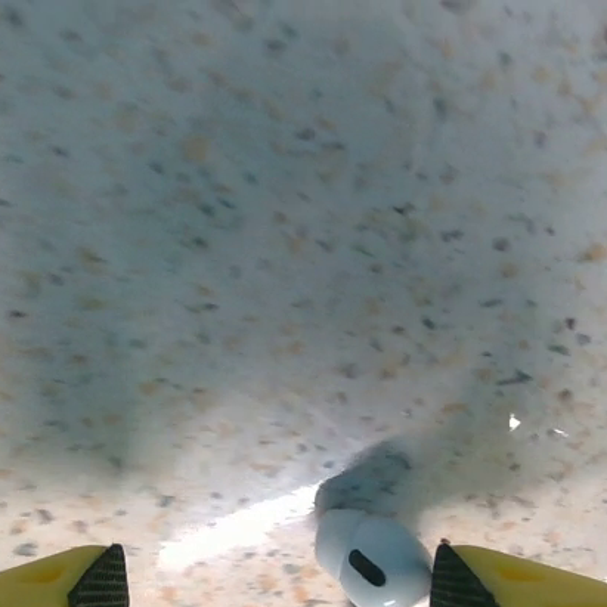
Does the white earbud near column 374, row 567 lie left or right of the jaws?
Right.
